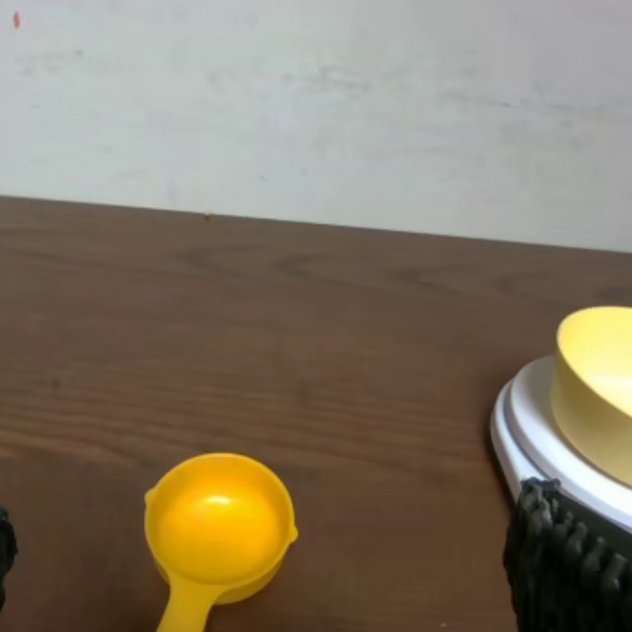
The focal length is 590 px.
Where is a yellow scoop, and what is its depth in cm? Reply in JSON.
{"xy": [217, 517], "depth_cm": 28.2}
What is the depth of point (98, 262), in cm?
50.3
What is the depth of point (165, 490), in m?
0.270
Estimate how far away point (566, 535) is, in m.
0.079
